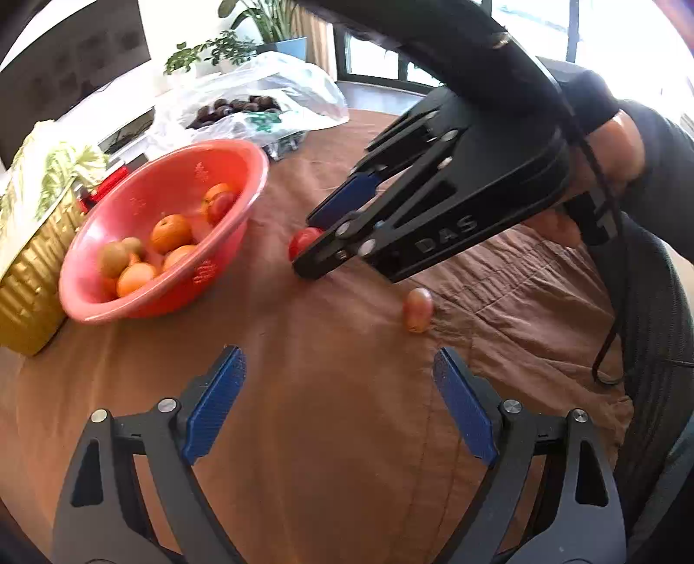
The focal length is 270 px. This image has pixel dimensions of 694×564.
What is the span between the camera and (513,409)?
63mm

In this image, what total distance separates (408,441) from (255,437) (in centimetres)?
7.8

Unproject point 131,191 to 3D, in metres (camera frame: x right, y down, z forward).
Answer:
(-0.209, -0.087, 0.198)

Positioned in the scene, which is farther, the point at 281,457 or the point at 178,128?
the point at 178,128

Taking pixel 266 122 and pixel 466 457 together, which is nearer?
pixel 466 457

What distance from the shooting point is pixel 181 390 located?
13.0 centimetres

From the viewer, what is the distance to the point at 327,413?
123 millimetres

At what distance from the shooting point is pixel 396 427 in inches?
4.56

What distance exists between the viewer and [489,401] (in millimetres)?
69

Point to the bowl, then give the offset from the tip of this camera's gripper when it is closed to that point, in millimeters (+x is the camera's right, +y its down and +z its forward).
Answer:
(174, 304), offset (-103, -18, 14)

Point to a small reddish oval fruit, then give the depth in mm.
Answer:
(417, 310), 141 mm

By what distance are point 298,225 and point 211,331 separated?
104 mm

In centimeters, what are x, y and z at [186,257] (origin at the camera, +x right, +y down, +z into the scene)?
(-7.4, -1.0, 11.6)

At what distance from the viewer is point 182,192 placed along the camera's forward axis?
0.740ft

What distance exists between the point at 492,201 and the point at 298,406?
12.5 cm

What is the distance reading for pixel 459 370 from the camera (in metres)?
0.088

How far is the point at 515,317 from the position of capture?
0.470 feet

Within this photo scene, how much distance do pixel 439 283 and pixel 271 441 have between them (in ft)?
0.448
